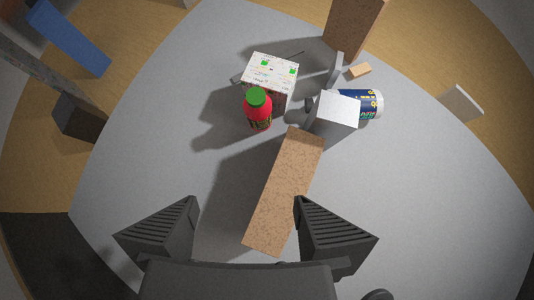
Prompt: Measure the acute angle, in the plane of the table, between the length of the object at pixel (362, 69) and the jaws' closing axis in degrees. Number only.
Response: 24

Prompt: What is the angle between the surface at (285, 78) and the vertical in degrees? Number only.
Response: 90

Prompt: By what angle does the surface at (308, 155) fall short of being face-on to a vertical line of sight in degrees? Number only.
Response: 0

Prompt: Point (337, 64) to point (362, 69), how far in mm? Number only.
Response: 115

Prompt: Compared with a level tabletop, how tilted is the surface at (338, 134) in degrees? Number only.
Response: 90

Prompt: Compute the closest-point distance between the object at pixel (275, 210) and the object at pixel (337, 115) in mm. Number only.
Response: 9

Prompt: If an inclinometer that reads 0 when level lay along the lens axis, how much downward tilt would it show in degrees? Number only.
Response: 80

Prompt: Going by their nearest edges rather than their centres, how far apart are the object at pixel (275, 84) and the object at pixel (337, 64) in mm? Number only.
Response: 66

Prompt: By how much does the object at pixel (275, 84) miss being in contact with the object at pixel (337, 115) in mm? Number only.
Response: 43

